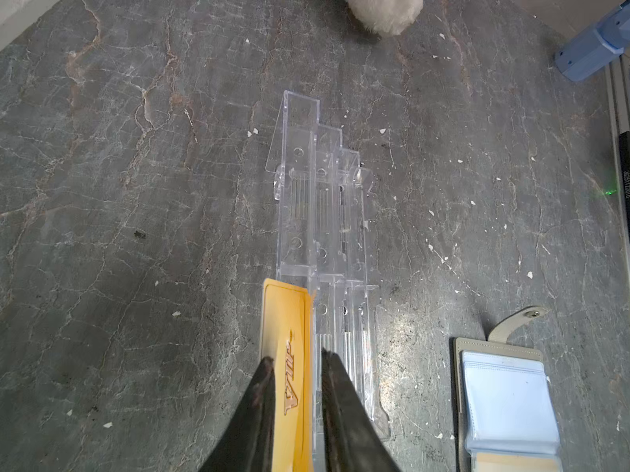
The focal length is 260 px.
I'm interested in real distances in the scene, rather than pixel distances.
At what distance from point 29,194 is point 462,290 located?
385mm

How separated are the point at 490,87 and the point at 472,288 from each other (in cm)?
28.7

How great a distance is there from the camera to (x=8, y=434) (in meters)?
0.152

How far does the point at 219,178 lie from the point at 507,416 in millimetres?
323

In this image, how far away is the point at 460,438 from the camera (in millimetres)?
240

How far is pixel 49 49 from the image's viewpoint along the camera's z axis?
0.212m

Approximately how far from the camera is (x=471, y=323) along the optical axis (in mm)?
275

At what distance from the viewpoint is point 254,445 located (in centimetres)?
6.3

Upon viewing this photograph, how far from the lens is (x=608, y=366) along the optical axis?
12.41 inches

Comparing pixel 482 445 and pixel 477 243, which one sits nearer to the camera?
pixel 482 445

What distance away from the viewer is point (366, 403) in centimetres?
22.4

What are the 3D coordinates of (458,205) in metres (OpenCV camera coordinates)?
(0.162, -0.033, 0.311)

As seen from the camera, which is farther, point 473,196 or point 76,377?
point 473,196

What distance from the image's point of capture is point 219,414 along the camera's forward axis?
189 mm

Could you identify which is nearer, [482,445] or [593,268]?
[482,445]

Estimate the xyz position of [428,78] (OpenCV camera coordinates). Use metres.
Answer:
(0.151, -0.198, 0.356)

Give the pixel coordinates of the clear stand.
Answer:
[325, 212]

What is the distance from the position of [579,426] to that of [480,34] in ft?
1.615
